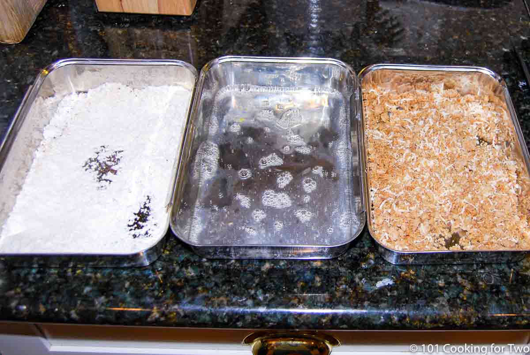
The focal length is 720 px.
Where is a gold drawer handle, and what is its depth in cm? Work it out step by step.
Pixel: (290, 343)
Endpoints: (243, 342), (339, 343)
Size in the image = √((339 − 243)² + (343 − 342)²) = 96 px
Actual size ≈ 9.6 cm
Depth = focal length × actual size / size in the image = 720 × 9.6 / 96 = 72.0 cm
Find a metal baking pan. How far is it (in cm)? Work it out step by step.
Pixel: (270, 159)
Endpoints: (247, 257), (296, 59)
Size in the image = √((296 − 247)² + (257 − 59)²) = 204 px
Actual size ≈ 22.4 cm
Depth = focal length × actual size / size in the image = 720 × 22.4 / 204 = 79.1 cm
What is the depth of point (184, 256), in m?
0.70
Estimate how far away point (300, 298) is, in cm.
66.9
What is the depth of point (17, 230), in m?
0.71
